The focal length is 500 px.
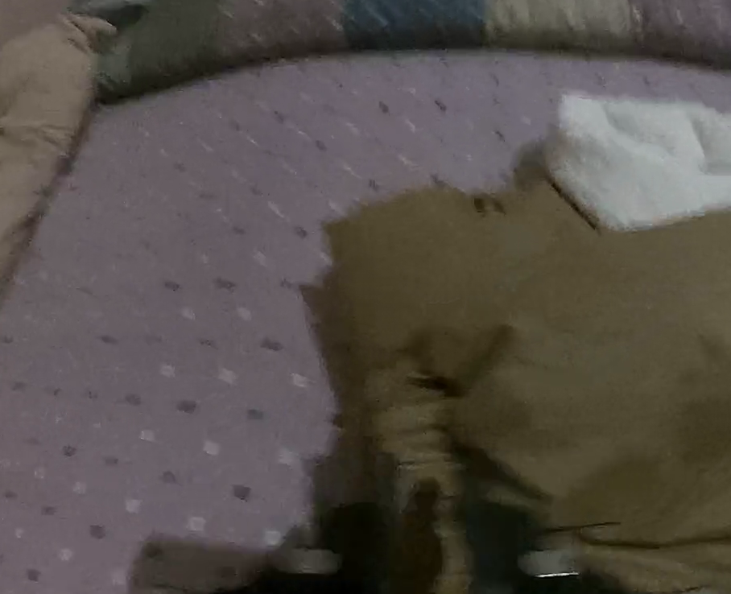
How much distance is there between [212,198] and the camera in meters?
0.44

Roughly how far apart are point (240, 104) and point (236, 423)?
14.66 inches

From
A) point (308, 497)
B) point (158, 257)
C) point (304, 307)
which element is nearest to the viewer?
point (308, 497)

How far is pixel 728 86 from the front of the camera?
39.8cm

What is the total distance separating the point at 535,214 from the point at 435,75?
0.831 feet

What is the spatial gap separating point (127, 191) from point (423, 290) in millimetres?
399

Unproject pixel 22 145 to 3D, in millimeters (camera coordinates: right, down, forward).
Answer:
(-454, -209, 522)

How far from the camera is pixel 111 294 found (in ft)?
1.33

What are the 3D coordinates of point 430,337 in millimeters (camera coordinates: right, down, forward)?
(29, 18, 224)

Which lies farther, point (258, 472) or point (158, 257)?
point (158, 257)

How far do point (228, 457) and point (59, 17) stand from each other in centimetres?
74.0

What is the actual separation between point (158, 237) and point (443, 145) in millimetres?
266

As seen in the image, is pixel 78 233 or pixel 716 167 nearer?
pixel 716 167

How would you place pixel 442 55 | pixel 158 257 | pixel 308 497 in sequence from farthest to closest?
pixel 442 55 > pixel 158 257 > pixel 308 497

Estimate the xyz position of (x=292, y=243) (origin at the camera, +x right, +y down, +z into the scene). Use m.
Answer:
(-0.056, -0.042, 0.382)

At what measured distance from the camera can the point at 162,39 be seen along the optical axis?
1.865 feet

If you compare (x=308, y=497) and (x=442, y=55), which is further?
(x=442, y=55)

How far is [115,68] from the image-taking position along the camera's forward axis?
0.60 metres

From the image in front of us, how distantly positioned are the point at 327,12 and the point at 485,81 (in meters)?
0.20

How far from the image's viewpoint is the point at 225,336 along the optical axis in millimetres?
346

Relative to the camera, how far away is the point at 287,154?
44.9 cm

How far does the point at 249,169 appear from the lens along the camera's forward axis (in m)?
0.45

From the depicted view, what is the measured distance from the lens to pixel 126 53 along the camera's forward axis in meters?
0.59
